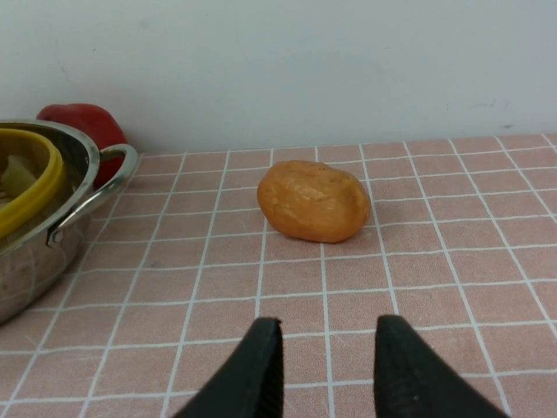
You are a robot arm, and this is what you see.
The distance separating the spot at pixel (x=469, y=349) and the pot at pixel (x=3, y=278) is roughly 30 cm.
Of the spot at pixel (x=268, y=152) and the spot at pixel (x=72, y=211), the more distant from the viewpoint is the spot at pixel (x=268, y=152).
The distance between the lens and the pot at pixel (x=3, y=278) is 35 cm.
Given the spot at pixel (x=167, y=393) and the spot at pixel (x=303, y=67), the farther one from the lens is the spot at pixel (x=303, y=67).
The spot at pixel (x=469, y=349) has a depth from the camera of 31 cm.
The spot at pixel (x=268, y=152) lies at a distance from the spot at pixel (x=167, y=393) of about 32 cm.
